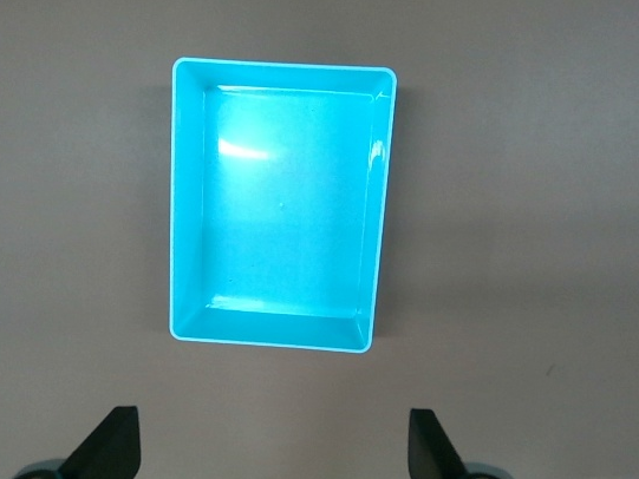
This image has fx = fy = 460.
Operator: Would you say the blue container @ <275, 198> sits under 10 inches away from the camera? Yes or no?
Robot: no
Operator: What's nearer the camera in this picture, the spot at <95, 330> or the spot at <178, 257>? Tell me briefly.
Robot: Closer: the spot at <178, 257>
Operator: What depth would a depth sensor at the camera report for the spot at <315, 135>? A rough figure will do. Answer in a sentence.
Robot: Its depth is about 24 inches.
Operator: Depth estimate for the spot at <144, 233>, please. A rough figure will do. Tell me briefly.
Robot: 24 inches, roughly.
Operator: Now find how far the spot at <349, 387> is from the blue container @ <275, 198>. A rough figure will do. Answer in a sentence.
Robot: My estimate is 11 inches.
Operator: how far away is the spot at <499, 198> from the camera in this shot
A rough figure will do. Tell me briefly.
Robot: Around 24 inches.
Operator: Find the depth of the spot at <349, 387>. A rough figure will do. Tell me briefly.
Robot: Close to 26 inches.
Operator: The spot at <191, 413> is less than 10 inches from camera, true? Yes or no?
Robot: no
